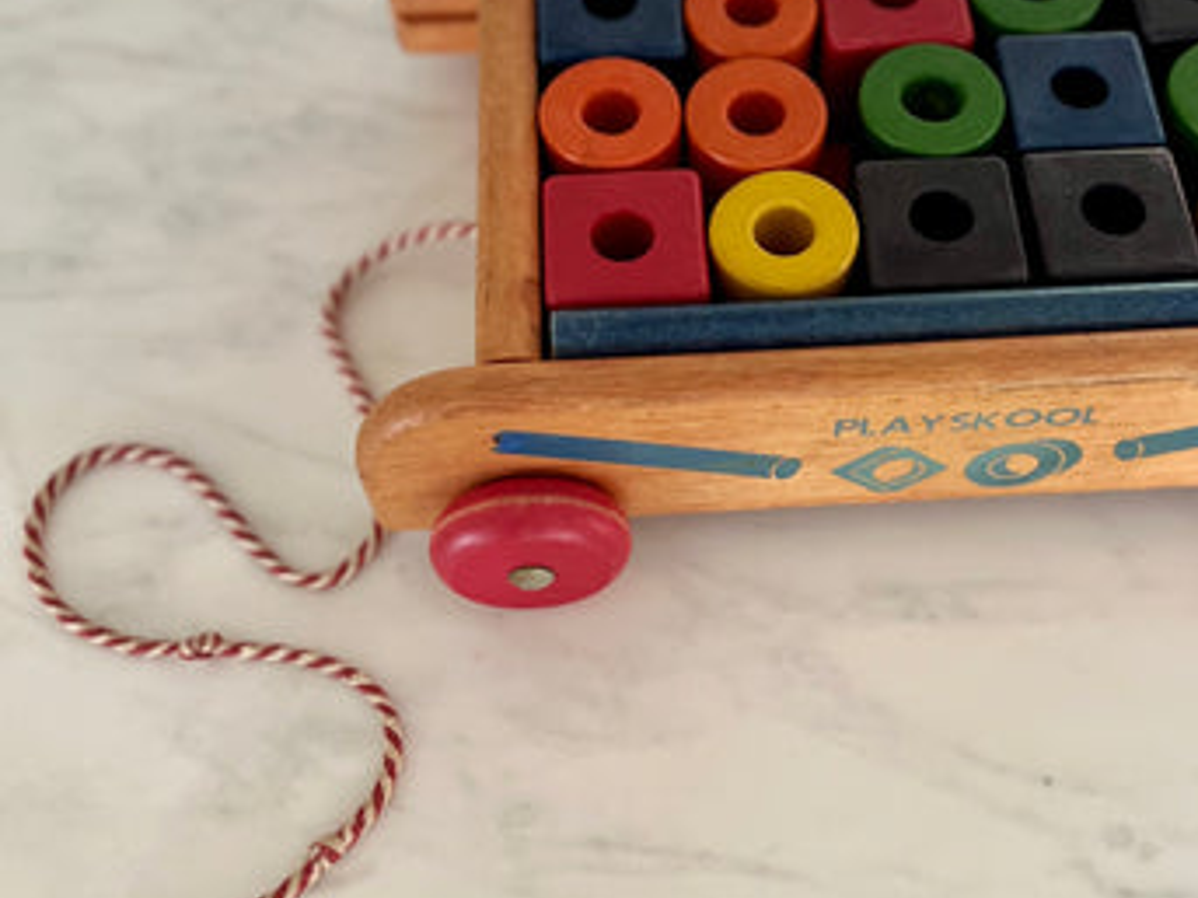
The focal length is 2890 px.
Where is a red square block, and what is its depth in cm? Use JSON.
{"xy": [623, 239], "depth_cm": 71.5}
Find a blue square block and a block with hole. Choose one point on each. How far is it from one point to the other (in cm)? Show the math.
Blue square block: at (1080, 92), depth ≈ 74.3 cm
Block with hole: at (1112, 214), depth ≈ 72.2 cm
Gap across the image ≈ 3.3 cm
Depth gap = 74.3 - 72.2 = 2.1 cm
Distance = sqrt(gap across the image^2 + depth gap^2) = sqrt(3.3^2 + 2.1^2) = 3.9 cm
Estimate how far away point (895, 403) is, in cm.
68.4
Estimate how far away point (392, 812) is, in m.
0.712
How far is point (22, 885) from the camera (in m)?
0.700
